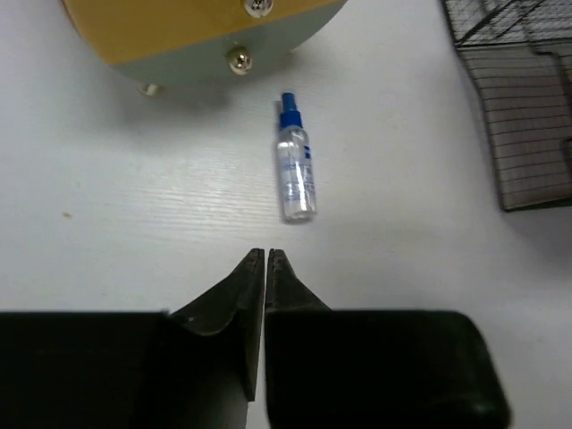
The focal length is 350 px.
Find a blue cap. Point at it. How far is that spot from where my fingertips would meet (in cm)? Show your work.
Where the fingertips would meet: pixel (266, 257), depth ~ 14.9 cm
Blue cap: pixel (290, 116), depth ~ 35.3 cm
Forward = object depth - fingertip depth = 35.3 - 14.9 = 20.4 cm
Right of the fingertips ~ 1.7 cm
Down from the fingertips ~ -11.9 cm
Straight-line distance = sqrt(forward**2 + right**2 + down**2) = sqrt(20.4**2 + 1.7**2 + (-11.9)**2) = 23.7 cm
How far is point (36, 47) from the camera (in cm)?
33.1
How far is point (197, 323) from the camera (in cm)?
7.1
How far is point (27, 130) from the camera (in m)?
0.319
